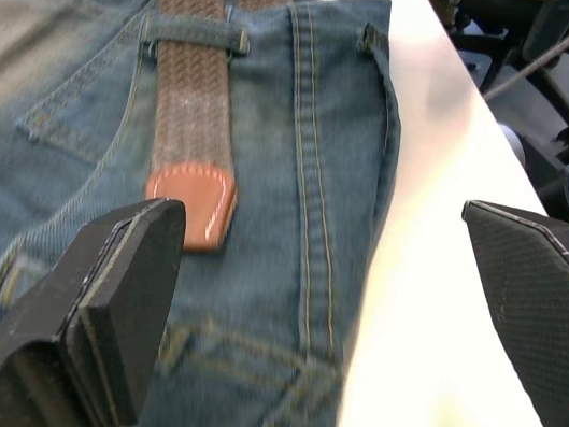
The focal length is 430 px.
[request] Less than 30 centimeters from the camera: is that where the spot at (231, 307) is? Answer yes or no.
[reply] Yes
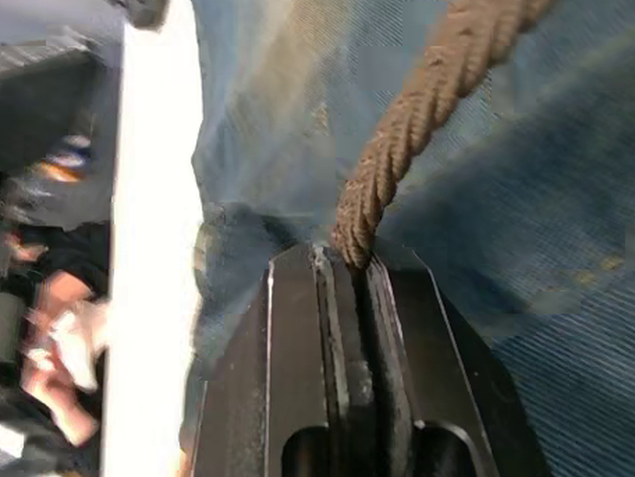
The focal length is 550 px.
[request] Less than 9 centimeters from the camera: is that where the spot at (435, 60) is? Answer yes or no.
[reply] Yes
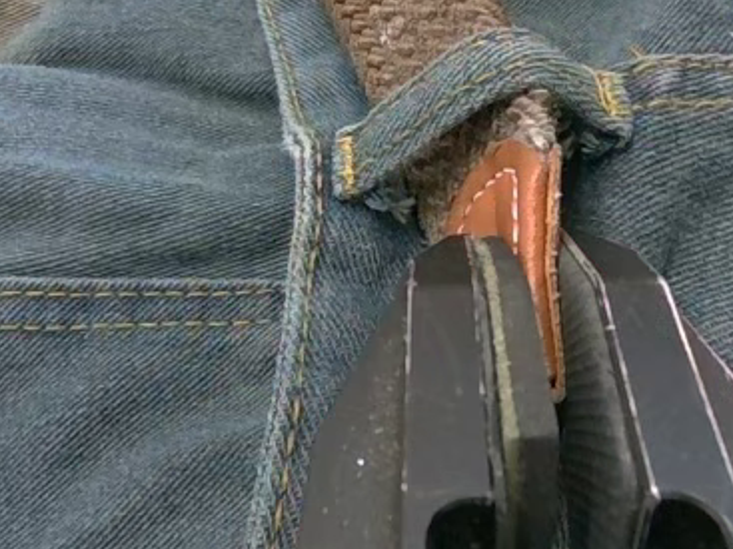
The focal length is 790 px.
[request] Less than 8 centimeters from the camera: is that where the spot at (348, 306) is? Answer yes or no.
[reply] No
